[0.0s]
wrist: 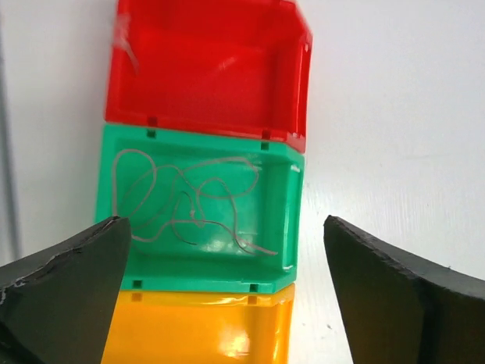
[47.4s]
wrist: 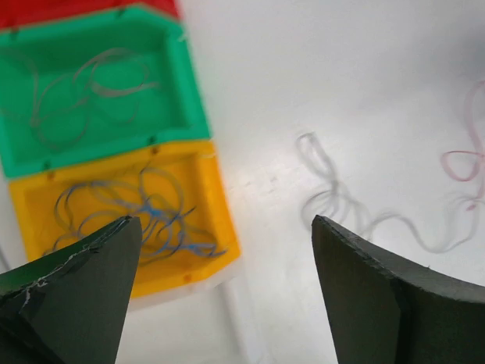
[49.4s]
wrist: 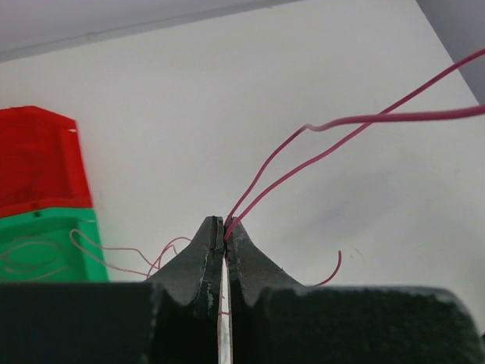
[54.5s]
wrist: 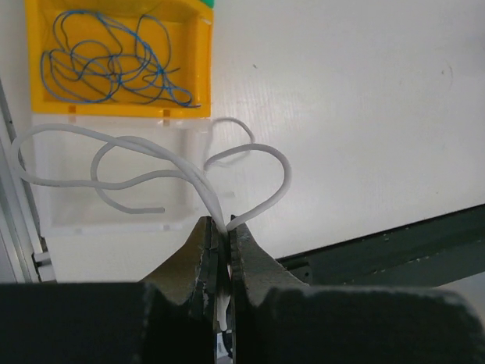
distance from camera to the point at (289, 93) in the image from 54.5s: 17.8 inches
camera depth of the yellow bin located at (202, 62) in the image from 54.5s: 15.0 inches
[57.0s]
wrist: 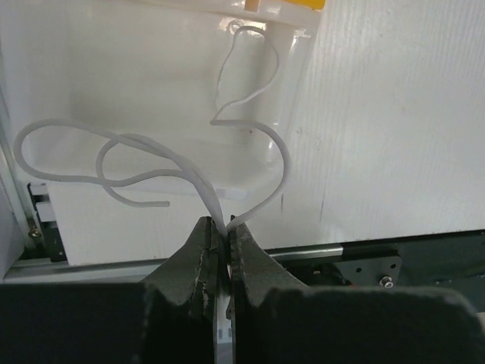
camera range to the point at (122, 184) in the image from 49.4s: 17.9 inches
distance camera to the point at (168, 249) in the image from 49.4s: 17.8 inches
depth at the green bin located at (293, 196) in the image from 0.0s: 12.6 inches
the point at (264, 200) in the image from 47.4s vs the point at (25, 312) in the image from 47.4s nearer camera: The point at (25, 312) in the image from 47.4s
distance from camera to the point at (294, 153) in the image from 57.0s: 11.7 inches
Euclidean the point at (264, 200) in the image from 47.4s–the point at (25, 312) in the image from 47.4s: 12.5 inches
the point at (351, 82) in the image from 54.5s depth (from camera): 18.7 inches
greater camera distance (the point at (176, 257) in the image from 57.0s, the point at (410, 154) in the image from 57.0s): The point at (410, 154) in the image from 57.0s
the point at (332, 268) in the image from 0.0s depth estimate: 5.4 inches
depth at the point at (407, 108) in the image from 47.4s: 15.8 inches
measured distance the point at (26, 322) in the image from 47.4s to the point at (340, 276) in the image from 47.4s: 3.5 inches
